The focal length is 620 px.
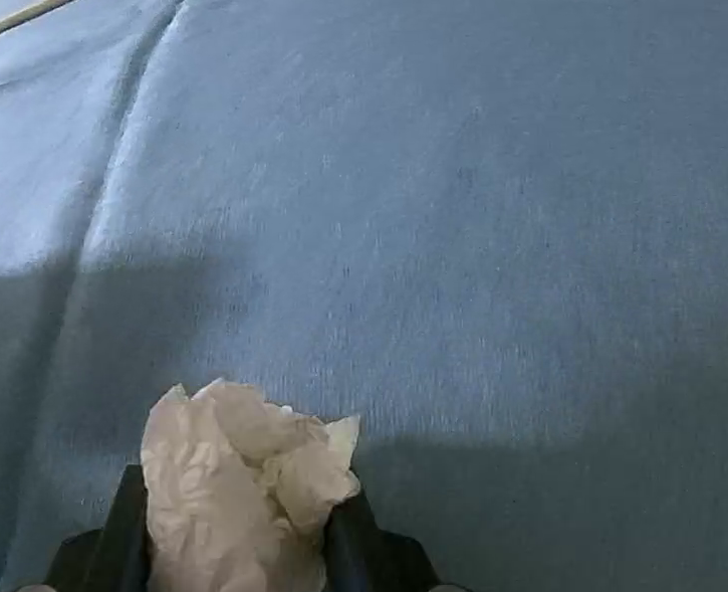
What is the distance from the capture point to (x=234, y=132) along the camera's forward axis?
8.85 inches

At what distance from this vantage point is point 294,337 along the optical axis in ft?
0.547

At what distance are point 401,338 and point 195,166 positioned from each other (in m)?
0.104

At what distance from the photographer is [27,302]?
0.183 meters

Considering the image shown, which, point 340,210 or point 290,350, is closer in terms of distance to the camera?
point 290,350

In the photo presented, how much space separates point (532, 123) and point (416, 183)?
0.055 m

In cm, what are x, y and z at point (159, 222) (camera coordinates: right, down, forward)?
(-6.8, -2.5, 19.9)

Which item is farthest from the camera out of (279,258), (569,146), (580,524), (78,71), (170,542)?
(78,71)

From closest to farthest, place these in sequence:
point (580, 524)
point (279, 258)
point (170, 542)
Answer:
point (170, 542)
point (580, 524)
point (279, 258)

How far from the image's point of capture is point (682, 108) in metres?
0.218

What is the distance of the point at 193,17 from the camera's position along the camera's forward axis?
0.292 meters

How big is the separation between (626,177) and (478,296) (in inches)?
2.96

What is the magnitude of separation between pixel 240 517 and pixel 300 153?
0.151 meters

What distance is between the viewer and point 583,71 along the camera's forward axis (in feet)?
0.770

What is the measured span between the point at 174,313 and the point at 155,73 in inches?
5.63

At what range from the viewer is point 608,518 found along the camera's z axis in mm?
131

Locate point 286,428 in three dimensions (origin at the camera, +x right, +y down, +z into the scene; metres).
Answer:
(-0.013, 0.023, 0.106)

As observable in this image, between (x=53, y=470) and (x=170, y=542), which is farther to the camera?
(x=53, y=470)

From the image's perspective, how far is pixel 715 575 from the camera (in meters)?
0.118

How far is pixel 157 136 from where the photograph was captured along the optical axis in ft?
0.751

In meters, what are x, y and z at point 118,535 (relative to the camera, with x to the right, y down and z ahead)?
(-0.035, 0.036, 0.081)

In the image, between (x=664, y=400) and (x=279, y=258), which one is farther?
(x=279, y=258)

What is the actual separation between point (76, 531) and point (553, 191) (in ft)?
0.566
